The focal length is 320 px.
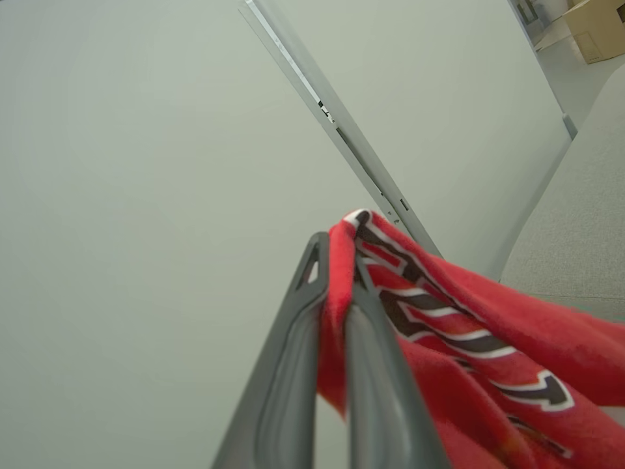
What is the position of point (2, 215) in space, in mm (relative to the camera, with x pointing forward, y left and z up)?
(461, 458, 28)

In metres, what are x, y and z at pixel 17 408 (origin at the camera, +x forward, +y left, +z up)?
(0.455, 0.450, -0.264)

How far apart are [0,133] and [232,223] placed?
1.224 ft

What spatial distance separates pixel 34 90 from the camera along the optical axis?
1.591 ft

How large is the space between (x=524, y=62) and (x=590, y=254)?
0.934 metres

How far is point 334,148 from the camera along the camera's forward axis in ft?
2.432

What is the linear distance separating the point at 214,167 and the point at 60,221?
0.264 metres

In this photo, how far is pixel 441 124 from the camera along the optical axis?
906 millimetres

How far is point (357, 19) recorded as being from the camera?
794 mm

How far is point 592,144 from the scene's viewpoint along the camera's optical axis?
70.6 centimetres

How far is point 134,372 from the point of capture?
537mm

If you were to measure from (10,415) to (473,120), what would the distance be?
125.1 centimetres

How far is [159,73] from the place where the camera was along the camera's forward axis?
574mm

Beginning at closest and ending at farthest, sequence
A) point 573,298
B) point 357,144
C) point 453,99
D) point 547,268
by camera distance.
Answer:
1. point 573,298
2. point 547,268
3. point 357,144
4. point 453,99

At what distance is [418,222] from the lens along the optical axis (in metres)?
0.853

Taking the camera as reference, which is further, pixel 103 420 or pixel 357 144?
pixel 357 144

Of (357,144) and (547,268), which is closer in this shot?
(547,268)
